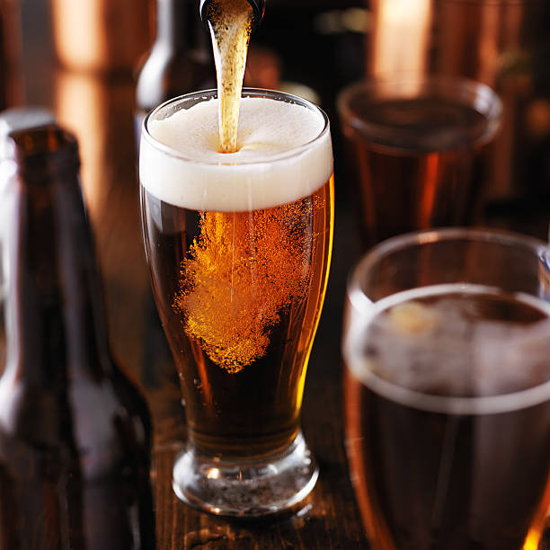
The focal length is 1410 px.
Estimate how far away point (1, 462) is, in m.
0.57
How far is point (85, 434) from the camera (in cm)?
57.5
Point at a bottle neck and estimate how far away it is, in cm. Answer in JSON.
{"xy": [51, 277], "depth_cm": 56.4}
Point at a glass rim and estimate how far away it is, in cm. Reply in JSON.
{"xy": [243, 93], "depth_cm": 58.5}
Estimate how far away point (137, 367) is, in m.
0.69
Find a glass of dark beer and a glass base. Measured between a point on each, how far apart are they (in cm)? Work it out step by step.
Glass of dark beer: at (241, 287), depth: about 55.4 cm
Glass base: at (246, 481), depth: about 60.4 cm
Difference across the image: about 8.4 cm
Depth difference = 60.4 - 55.4 = 5.0 cm
Total distance = sqrt(difference across the image^2 + depth difference^2) = sqrt(8.4^2 + 5.0^2) = 9.8 cm
